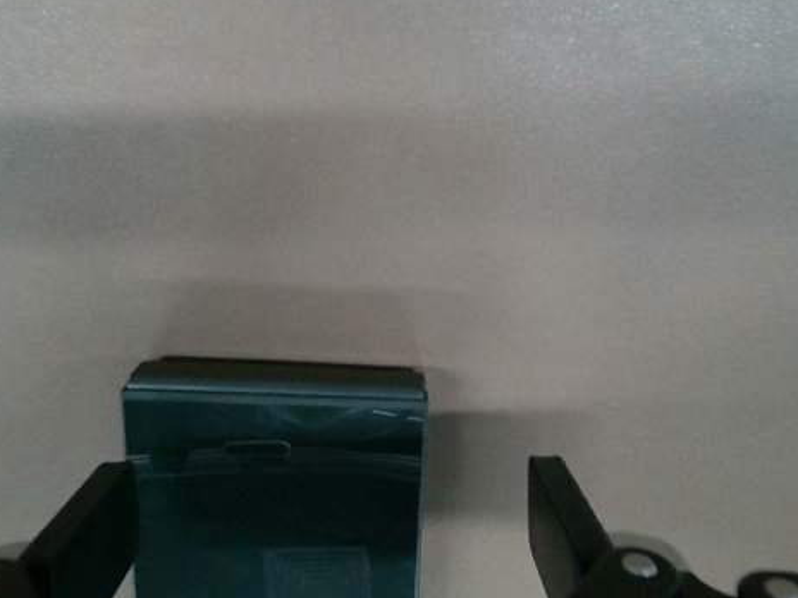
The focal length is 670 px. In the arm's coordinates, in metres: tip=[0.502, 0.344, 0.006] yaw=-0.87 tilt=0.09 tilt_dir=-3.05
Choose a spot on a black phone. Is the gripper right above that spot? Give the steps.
Black phone: at (279, 502)
Going straight down, the gripper lands at: (333, 471)
Offset right in the image: about -0.010 m
Offset up in the image: about 0.004 m
Image right, in the arm's axes = (cos(yaw), sin(yaw)) = (cos(-0.87), sin(-0.87)) = (0.645, -0.764)
Image up, in the arm's axes = (-sin(yaw), cos(yaw)) = (0.764, 0.645)
Move = offset right * image right + offset up * image up = -0.010 * (0.645, -0.764) + 0.004 * (0.764, 0.645) = (-0.003, 0.010) m
Target = tip + move = (0.502, 0.344) + (-0.003, 0.010) = (0.499, 0.354) m
Distance to move = sqrt((-0.003)^2 + 0.010^2) = 0.010 m
Lined up (within 0.02 m)? 0.010 < 0.02, so yes
